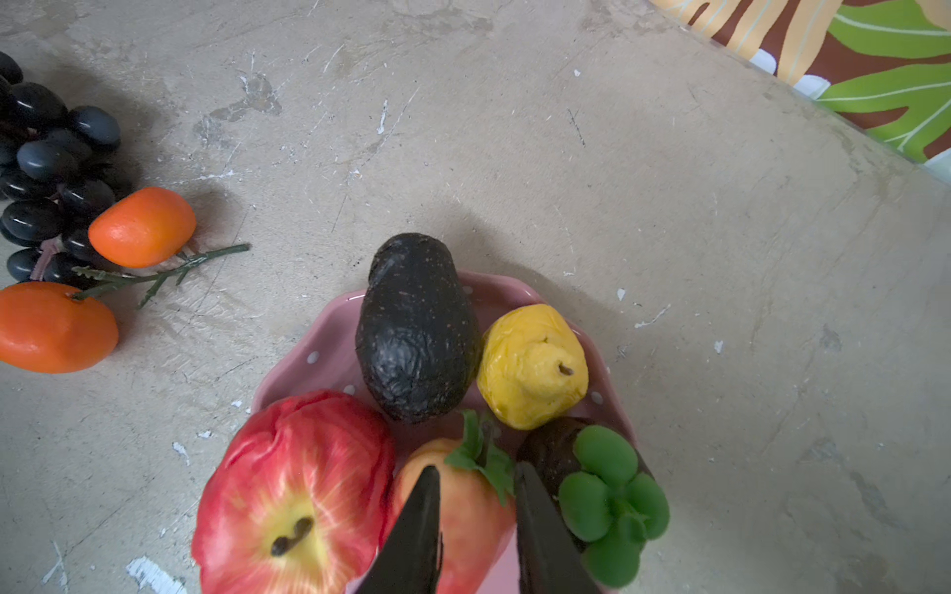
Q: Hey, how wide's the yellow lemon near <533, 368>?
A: 5.1 cm
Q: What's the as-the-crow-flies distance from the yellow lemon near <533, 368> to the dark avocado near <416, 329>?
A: 5.0 cm
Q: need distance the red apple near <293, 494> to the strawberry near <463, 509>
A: 5.7 cm
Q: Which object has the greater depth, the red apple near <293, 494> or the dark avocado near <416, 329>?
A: The dark avocado
